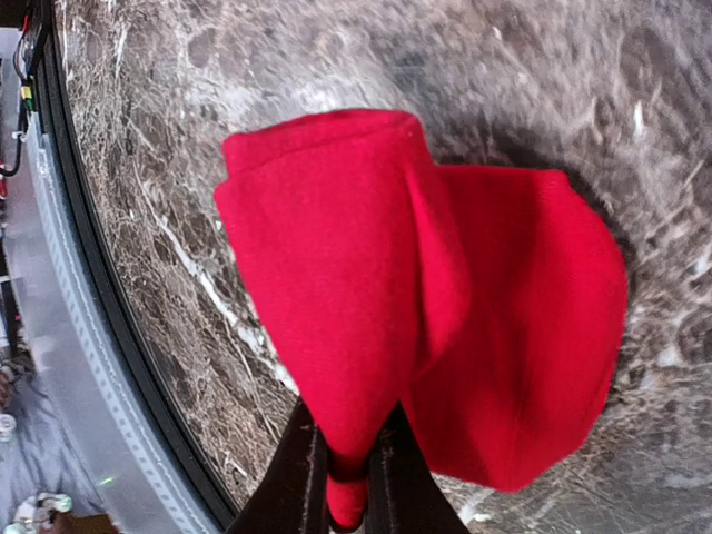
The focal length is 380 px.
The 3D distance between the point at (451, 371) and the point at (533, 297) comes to 2.3cm.
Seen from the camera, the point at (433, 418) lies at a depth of 7.9cm.
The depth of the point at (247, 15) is 10.3cm.
